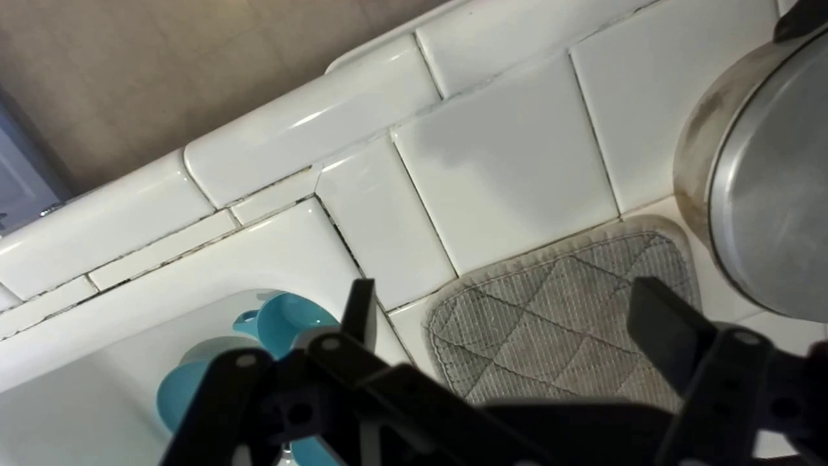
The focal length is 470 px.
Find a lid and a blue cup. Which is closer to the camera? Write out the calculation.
Lid: at (768, 183), depth ≈ 22.8 cm
Blue cup: at (288, 314), depth ≈ 52.6 cm
Depths: 22.8 < 52.6
Closer to the camera: lid
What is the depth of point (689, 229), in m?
0.303
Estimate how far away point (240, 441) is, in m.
0.084
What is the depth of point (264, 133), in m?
0.276
